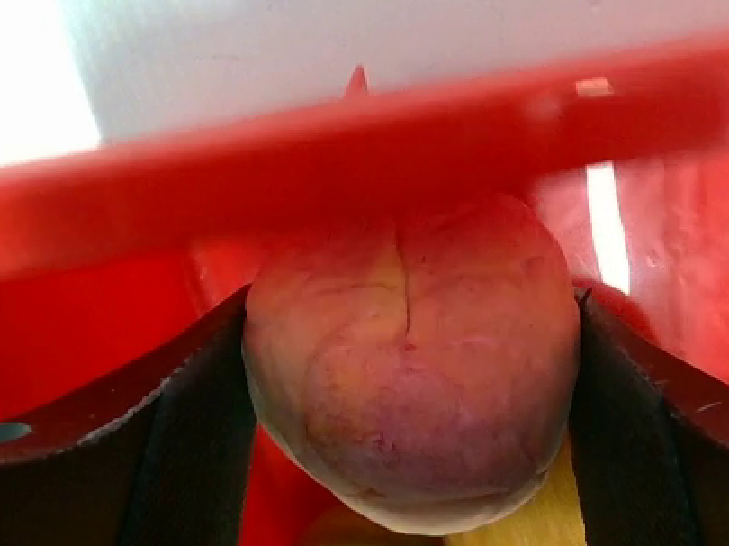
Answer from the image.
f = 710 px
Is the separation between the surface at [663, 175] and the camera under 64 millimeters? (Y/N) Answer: N.
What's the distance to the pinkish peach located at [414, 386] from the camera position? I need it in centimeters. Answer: 10.3 centimeters.
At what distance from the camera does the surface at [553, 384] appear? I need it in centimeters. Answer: 11.0 centimeters.
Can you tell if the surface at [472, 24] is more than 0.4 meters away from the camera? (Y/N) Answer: N.
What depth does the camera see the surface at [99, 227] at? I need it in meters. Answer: 0.096 meters.
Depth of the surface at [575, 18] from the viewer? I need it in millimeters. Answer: 147 millimeters.
